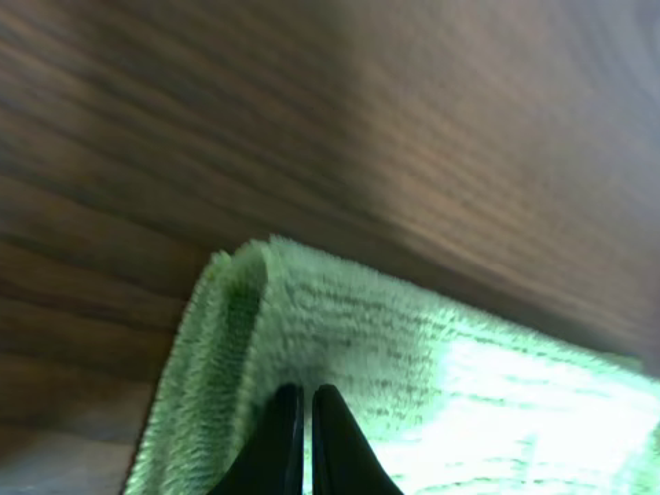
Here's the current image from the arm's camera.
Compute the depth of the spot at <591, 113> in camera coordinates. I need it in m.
The camera is 0.22 metres from the spot at <591, 113>.
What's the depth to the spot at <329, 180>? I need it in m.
I'd estimate 0.13 metres.
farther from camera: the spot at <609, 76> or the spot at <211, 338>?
The farther one is the spot at <609, 76>.
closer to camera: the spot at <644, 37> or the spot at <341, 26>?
Should be the spot at <341, 26>.
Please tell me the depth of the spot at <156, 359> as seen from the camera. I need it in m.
Maybe 0.10 metres.
